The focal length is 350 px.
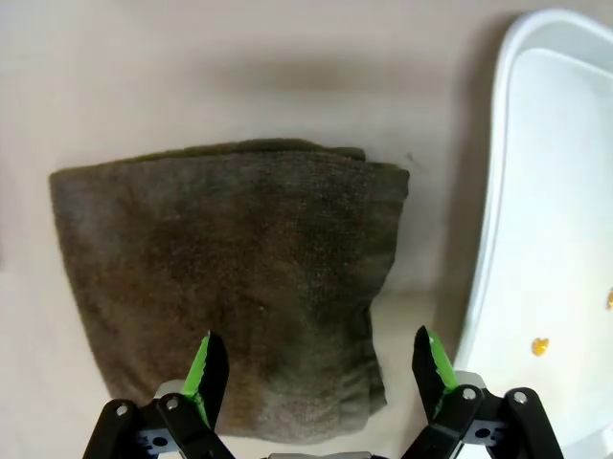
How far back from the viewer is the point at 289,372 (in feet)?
0.53

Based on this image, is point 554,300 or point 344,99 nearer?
point 344,99

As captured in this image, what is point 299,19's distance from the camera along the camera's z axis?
127 mm

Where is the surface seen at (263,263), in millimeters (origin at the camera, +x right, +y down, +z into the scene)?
(-18, 12, 150)

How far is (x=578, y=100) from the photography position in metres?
0.13

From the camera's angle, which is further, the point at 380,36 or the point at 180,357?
the point at 180,357

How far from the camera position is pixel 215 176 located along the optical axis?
0.455 feet

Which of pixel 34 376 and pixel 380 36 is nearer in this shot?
pixel 380 36

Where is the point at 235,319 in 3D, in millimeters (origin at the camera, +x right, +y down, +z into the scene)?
(-34, 39, 159)

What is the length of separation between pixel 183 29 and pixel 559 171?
0.19 metres

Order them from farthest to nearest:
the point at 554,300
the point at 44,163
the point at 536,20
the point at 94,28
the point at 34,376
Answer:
the point at 34,376, the point at 554,300, the point at 44,163, the point at 94,28, the point at 536,20

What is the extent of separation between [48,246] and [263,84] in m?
0.14

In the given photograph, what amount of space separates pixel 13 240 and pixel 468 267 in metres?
0.26

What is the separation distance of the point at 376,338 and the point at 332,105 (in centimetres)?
11.5

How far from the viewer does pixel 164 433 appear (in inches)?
3.47

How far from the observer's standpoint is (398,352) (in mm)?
177

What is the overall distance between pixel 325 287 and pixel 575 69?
170 mm

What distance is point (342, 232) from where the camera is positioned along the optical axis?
0.14m

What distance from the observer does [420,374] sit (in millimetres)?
117

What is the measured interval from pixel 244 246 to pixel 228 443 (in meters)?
0.15

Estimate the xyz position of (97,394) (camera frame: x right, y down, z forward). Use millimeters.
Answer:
(-143, 108, 192)

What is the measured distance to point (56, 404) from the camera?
200 mm

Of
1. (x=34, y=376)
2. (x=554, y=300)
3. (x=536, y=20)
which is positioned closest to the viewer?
(x=536, y=20)
